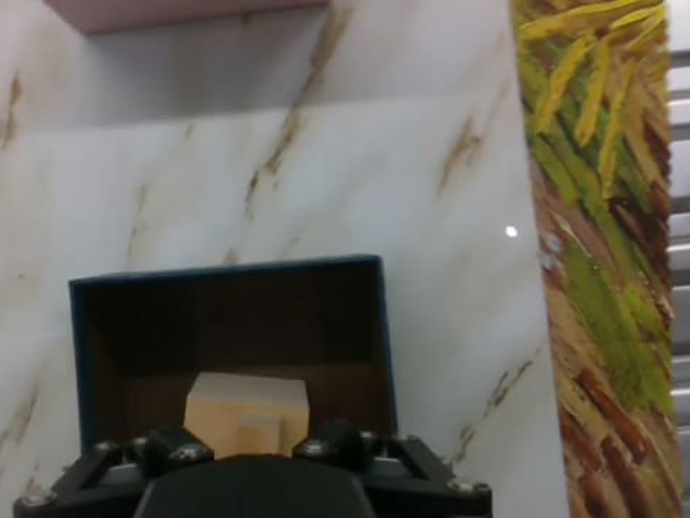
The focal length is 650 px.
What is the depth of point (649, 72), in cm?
35.6
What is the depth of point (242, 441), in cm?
29.0
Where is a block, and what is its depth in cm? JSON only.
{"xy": [245, 412], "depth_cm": 30.5}
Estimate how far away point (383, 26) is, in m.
0.362
